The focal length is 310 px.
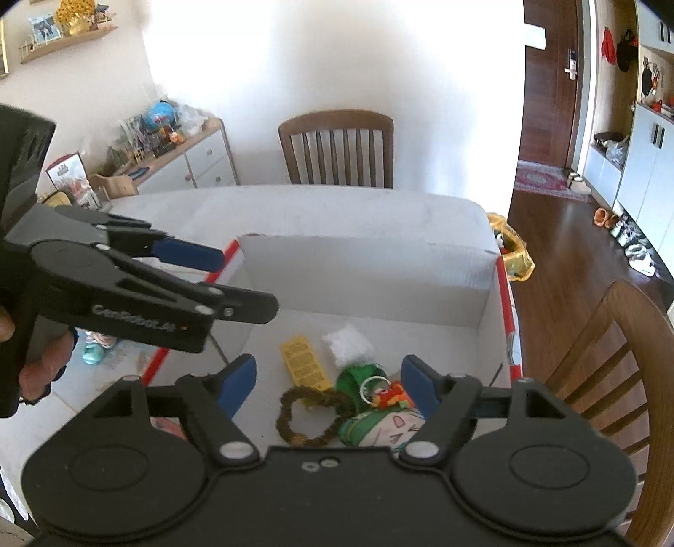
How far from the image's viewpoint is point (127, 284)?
10.3cm

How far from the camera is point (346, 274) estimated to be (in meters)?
0.33

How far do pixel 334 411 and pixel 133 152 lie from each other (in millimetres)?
1289

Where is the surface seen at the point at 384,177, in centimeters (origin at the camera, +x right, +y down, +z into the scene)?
(21.9, -43.1, 117.0)

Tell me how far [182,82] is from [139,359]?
136.2cm

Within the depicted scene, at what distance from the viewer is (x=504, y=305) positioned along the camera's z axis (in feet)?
0.73

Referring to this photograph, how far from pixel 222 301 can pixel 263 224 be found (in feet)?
1.44

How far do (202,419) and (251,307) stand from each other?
100 mm

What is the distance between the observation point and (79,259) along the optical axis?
0.319ft

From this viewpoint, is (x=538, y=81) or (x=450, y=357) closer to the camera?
(x=450, y=357)

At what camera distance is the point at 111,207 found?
795mm

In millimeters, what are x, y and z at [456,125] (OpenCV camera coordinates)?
(491, -627, 1030)

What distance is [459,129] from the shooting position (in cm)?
103.7

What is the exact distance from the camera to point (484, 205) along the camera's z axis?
1.23 m

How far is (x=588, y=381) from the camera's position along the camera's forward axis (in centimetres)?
39.5

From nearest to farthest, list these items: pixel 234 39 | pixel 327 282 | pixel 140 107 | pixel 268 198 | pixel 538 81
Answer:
pixel 327 282 → pixel 268 198 → pixel 234 39 → pixel 140 107 → pixel 538 81

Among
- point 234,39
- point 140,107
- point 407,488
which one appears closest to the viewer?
point 407,488

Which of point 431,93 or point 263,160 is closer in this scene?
point 431,93

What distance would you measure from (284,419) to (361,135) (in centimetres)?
111.9

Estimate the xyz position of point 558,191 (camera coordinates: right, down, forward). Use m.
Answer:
(1.844, -0.774, 1.945)

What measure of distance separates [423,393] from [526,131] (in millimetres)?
2980

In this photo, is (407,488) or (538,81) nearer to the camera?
(407,488)

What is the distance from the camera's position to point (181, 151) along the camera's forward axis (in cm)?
103.3
